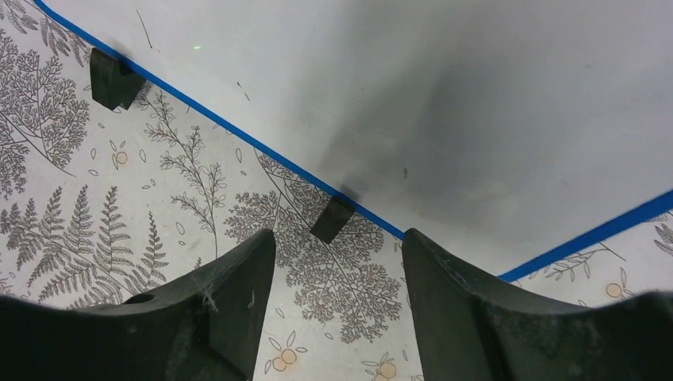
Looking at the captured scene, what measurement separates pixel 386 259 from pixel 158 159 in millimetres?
154

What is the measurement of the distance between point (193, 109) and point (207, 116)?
0.075ft

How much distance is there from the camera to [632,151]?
118 millimetres

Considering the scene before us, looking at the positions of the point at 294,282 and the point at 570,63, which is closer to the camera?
the point at 570,63

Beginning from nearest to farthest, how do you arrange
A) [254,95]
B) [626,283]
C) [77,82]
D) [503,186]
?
[503,186], [254,95], [626,283], [77,82]

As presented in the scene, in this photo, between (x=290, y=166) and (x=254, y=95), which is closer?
(x=254, y=95)

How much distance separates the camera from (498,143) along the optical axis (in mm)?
135

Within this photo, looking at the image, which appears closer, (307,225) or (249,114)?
(249,114)

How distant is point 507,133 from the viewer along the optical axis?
0.132m

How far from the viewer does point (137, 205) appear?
21.5cm

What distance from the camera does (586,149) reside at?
0.123m

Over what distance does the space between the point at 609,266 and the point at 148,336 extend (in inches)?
9.28

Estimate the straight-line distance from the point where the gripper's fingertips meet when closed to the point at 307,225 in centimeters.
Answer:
6.2

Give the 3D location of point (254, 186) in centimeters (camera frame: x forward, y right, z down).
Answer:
(21.0, -5.2, -0.5)

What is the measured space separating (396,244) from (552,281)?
0.093m

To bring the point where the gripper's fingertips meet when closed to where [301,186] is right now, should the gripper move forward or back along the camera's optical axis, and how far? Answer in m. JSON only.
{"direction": "forward", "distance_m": 0.059}

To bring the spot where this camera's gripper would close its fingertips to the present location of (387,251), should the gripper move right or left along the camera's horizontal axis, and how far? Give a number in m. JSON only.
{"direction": "right", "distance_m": 0.029}

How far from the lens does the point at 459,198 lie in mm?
158

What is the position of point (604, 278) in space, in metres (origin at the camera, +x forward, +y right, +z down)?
(0.197, 0.153, 0.048)

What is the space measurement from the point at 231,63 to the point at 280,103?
29 millimetres

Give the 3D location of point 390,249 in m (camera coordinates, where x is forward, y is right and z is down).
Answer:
(0.205, 0.030, 0.033)

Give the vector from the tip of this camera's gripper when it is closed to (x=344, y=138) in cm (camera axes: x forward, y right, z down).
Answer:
(1.4, 0.3, -4.5)

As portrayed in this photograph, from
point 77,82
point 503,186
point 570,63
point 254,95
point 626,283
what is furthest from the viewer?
point 77,82

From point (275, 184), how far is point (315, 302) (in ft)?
0.247

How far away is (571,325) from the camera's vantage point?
0.141ft

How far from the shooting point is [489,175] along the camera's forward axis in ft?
0.477

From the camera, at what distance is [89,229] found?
218 millimetres
